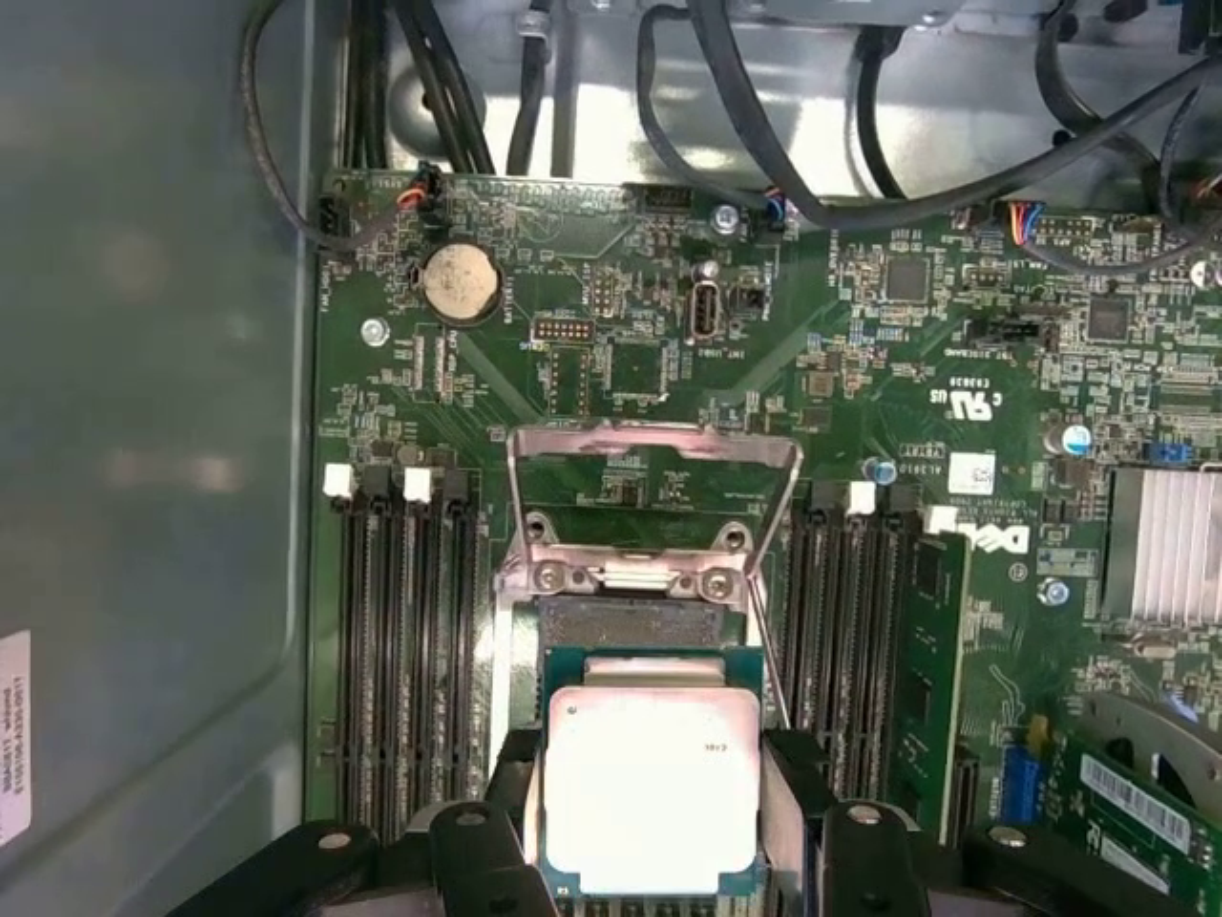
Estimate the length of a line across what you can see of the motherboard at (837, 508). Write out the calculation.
Actual span ≈ 23.0 cm
Endpoints: (315, 505), (1142, 511)
Span in the image = √((1142 - 315)² + (511 - 505)²) = 827 px
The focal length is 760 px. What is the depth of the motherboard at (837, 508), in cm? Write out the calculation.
Distance = focal length · actual span / span in the image = 760 · 23.0 / 827 = 21.1 cm
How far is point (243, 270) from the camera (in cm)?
17.2
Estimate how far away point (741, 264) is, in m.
0.211
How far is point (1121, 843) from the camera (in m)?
0.176
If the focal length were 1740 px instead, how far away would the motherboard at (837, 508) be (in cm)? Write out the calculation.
Distance = focal length · actual span / span in the image = 1740 · 23.0 / 827 = 48.4 cm
